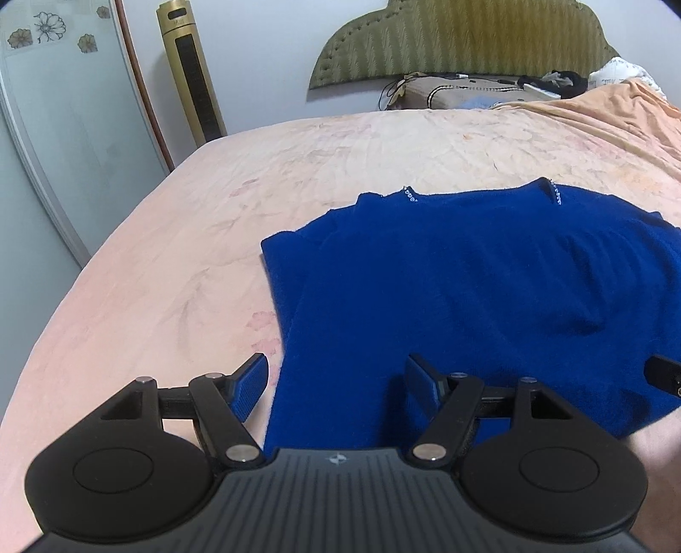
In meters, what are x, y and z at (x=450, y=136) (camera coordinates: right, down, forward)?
(0.192, -0.245, 0.474)

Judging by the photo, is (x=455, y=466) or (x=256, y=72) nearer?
(x=455, y=466)

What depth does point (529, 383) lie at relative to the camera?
0.284 ft

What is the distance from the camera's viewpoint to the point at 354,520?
42 millimetres

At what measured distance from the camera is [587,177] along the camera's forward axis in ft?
1.108

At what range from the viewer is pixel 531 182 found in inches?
12.92

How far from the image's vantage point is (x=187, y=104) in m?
0.979

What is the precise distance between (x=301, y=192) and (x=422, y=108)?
900 mm

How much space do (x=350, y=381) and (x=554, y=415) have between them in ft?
0.411

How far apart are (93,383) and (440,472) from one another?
292mm

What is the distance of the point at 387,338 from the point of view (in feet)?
0.654

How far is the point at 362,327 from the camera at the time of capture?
0.207 metres

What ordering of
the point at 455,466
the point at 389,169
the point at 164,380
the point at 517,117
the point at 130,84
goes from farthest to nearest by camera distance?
the point at 130,84, the point at 517,117, the point at 389,169, the point at 164,380, the point at 455,466

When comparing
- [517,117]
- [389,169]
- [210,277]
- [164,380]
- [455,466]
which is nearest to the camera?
[455,466]

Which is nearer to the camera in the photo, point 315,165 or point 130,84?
point 315,165

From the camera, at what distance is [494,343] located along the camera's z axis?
0.609 feet

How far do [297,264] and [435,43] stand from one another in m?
1.432

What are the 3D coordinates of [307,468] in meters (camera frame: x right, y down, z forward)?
(-0.006, 0.037, 0.055)

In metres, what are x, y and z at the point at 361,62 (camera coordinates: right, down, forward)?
(0.112, -0.955, 1.144)

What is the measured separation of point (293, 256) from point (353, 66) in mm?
1283

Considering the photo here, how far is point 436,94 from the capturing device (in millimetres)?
928

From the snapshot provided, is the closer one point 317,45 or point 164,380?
point 164,380

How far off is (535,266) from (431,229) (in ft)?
0.331
